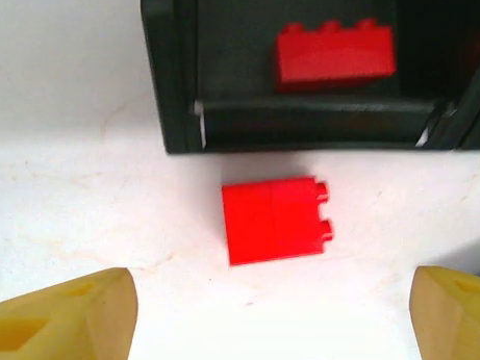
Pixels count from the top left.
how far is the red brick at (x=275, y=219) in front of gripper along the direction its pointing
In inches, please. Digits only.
2.5
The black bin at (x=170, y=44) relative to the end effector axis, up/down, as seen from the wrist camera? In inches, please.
up: 1.7
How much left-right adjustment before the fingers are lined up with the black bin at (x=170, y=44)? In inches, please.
left: 1.2
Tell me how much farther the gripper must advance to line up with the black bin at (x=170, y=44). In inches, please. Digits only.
2.1
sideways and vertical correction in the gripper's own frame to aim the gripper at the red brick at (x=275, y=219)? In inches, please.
right: 0.1, then down: 1.1
